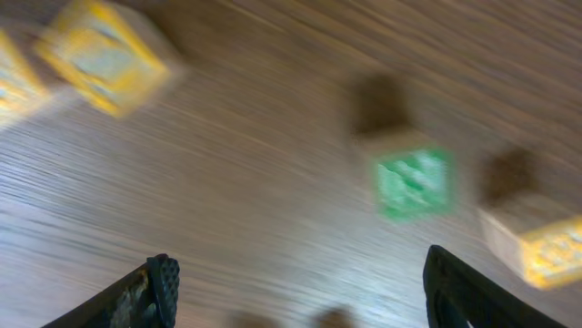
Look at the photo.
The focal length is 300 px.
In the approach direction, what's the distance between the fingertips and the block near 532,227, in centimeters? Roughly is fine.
5 cm
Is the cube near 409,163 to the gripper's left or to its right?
right
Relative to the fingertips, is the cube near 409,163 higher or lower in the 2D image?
higher
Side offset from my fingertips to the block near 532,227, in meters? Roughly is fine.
0.12 m right
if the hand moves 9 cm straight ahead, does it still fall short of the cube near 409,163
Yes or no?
no
